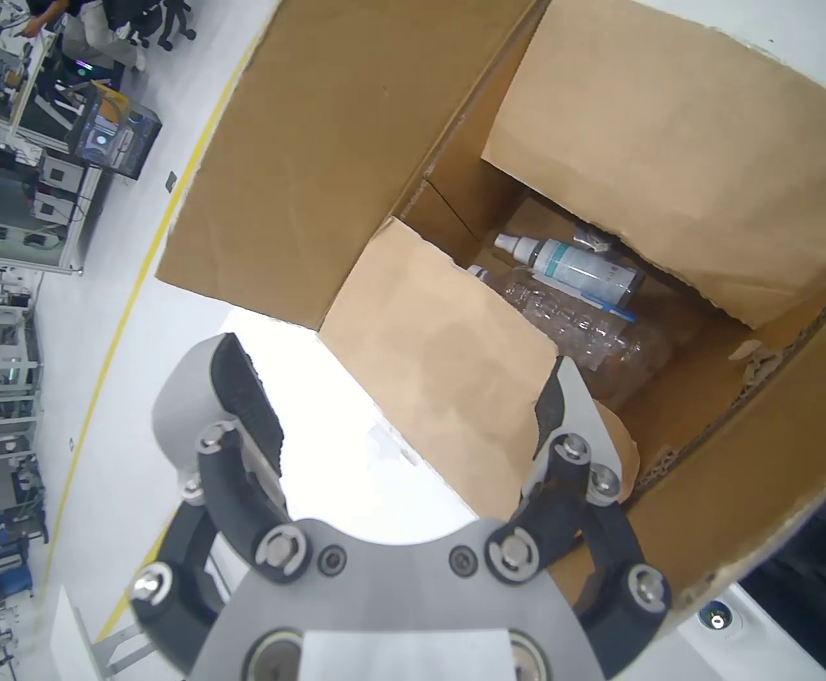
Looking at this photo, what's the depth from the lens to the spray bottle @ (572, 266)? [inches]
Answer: 11.1 inches.
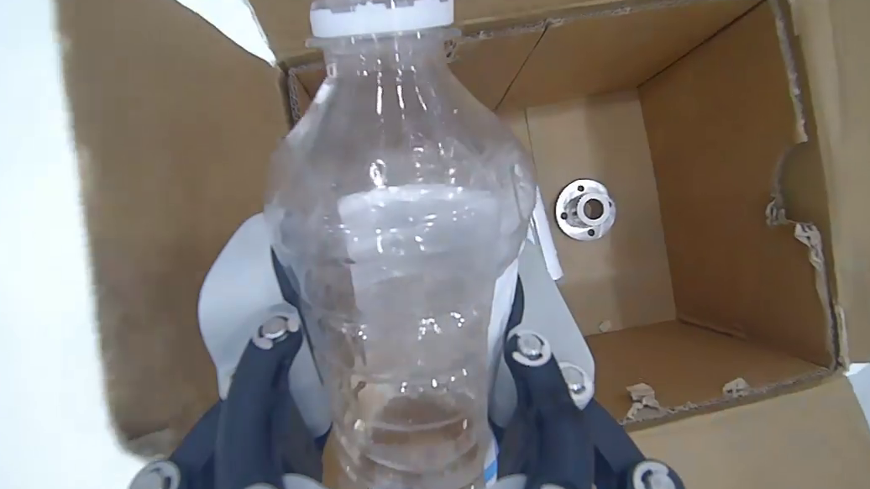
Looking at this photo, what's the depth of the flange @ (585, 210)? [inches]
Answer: 14.7 inches.
